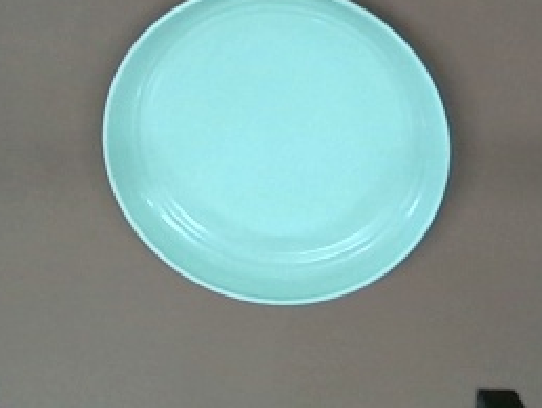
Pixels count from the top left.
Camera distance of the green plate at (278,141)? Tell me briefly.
The estimated depth of the green plate at (278,141) from the camera is 48 cm.
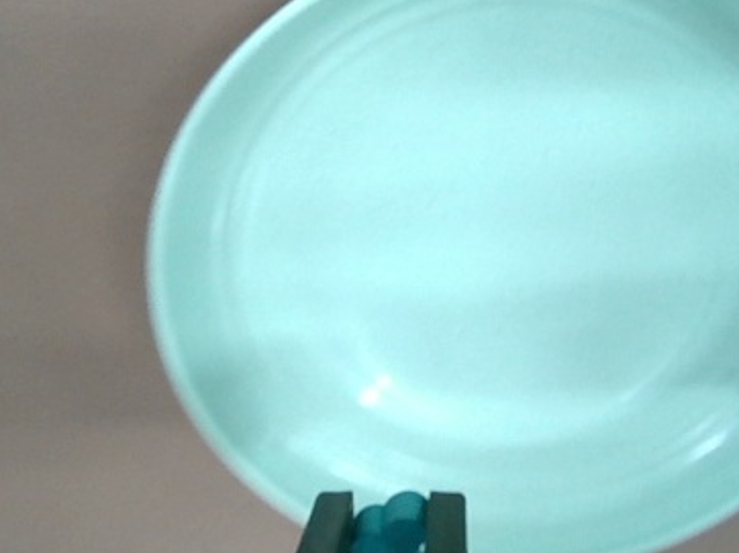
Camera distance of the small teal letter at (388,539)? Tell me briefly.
The estimated depth of the small teal letter at (388,539) from the camera is 15 cm.
